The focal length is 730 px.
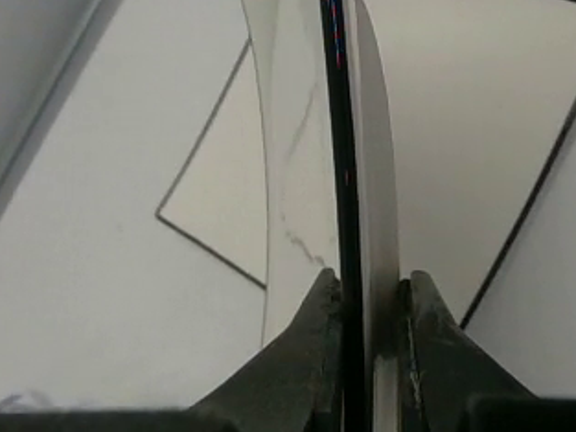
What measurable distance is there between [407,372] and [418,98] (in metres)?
0.324

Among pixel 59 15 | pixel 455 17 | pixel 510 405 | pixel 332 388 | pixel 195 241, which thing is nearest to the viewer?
pixel 510 405

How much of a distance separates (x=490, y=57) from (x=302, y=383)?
32.7cm

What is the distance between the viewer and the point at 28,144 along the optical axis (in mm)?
591

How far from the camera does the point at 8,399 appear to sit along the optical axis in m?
0.553

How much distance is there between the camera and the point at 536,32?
367 mm

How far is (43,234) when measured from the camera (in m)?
0.563

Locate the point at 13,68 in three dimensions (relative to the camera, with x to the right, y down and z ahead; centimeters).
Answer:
(-20.8, -11.3, 57.4)

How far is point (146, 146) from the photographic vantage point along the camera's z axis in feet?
1.700

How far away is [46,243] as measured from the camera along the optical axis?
55.9cm

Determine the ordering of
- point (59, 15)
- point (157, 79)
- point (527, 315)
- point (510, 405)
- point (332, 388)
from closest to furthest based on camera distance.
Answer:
point (510, 405)
point (332, 388)
point (527, 315)
point (157, 79)
point (59, 15)

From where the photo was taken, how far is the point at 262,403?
0.085 m

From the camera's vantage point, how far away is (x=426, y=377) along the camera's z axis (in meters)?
0.090

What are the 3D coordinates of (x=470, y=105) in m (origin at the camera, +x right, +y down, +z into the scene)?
(0.099, -0.060, 0.383)

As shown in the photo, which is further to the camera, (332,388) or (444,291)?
(444,291)

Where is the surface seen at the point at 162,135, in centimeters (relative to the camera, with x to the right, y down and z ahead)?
(-8.5, -5.6, 51.0)

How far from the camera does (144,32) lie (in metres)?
0.538

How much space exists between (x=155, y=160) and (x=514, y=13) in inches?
10.27

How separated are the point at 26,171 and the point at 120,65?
117mm

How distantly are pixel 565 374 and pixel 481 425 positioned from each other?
33.0cm

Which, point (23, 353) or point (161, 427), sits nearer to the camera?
point (161, 427)
